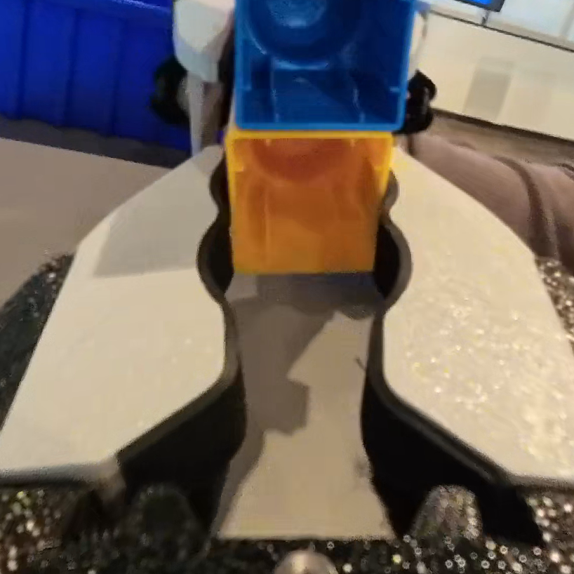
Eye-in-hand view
- point 208,350 depth value: 0.080 metres.
- point 276,528 depth value: 0.190 metres.
- point 438,495 depth value: 0.064 metres.
